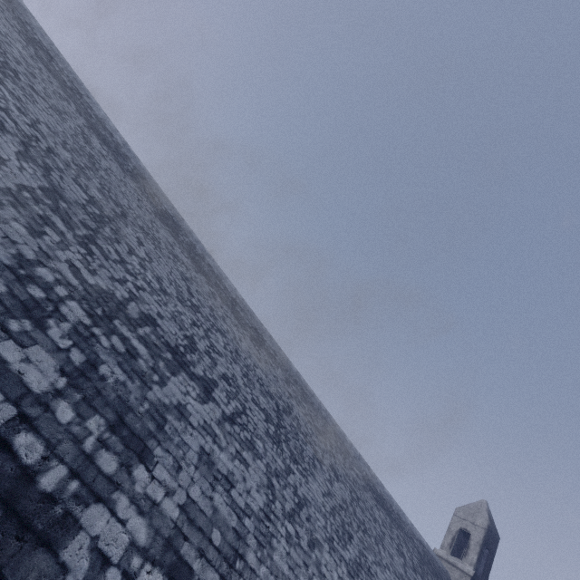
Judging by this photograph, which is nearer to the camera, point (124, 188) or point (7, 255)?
point (7, 255)

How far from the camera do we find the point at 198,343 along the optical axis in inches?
292

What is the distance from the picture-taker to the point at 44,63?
9.23 metres

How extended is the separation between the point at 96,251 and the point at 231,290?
17.6 ft

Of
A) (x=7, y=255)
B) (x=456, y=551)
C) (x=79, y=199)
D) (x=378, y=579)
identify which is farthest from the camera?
(x=456, y=551)

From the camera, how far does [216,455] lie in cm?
559

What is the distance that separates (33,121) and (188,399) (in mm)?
7611

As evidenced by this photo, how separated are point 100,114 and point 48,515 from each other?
11.9 m

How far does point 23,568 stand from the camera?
108 inches

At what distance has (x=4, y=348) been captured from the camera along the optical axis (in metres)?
3.66

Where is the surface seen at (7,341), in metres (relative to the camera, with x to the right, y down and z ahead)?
(-3.64, 0.66, 3.74)

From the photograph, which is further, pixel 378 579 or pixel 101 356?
pixel 378 579

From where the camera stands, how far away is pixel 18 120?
656 cm

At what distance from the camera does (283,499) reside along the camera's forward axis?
649 centimetres

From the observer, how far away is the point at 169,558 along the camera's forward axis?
389cm

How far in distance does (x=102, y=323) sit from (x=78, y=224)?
259 centimetres

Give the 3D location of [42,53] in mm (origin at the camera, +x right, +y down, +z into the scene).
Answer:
(-8073, -7689, 9445)

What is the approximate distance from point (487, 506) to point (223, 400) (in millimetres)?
16920

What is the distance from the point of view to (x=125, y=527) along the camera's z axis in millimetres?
3660

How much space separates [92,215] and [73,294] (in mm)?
2759

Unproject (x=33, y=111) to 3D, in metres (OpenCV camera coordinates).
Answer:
(-6.42, -4.49, 7.27)

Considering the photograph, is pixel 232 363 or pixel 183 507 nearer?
pixel 183 507

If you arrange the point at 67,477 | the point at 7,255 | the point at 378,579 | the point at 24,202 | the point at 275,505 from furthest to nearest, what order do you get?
1. the point at 378,579
2. the point at 275,505
3. the point at 24,202
4. the point at 7,255
5. the point at 67,477
